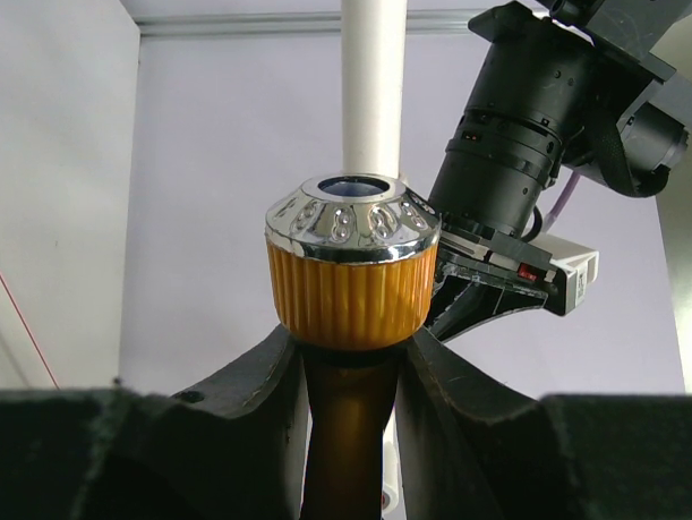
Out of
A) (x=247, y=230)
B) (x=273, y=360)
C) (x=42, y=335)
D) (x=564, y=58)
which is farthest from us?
(x=247, y=230)

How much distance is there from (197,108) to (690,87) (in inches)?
30.90

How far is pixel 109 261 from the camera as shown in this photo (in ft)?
2.32

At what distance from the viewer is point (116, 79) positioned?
0.76 meters

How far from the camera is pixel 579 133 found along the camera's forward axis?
0.822ft

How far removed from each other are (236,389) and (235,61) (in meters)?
0.90

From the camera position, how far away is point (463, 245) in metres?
0.22

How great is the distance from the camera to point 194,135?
2.719ft

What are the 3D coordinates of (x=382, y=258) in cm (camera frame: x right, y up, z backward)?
(0.8, 0.0, -9.4)

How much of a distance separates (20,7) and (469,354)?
0.78m

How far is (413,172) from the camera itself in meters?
0.81

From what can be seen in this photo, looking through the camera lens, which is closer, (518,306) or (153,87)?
(518,306)

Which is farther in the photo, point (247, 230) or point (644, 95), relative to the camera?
point (247, 230)

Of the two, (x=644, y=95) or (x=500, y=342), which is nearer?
(x=644, y=95)

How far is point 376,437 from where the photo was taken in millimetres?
113

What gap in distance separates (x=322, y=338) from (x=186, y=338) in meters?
0.71

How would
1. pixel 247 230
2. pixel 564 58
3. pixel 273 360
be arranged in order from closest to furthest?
pixel 273 360
pixel 564 58
pixel 247 230

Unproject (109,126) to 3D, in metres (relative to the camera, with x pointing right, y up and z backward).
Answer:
(-0.387, 0.219, -0.726)

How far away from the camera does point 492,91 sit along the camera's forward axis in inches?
9.40

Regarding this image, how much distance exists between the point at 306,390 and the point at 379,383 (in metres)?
0.02

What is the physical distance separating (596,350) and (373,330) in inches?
30.47

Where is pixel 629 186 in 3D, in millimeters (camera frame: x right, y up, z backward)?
(161, 42, -247)

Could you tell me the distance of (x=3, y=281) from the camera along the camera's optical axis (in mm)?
480
